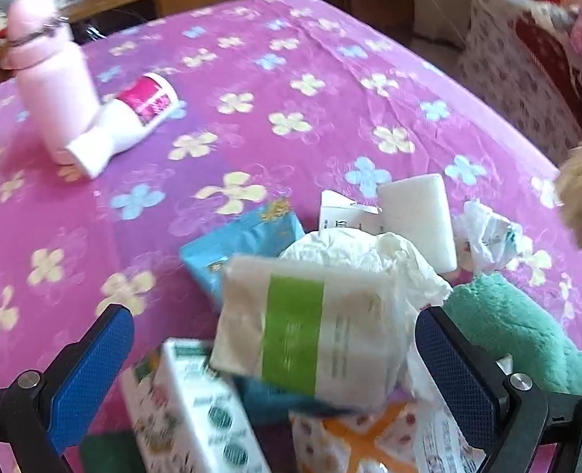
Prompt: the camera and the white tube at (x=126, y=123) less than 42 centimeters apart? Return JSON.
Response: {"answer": true}

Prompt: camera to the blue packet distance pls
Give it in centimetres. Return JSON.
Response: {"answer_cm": 19.6}

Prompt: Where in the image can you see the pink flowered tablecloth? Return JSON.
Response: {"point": [307, 89]}

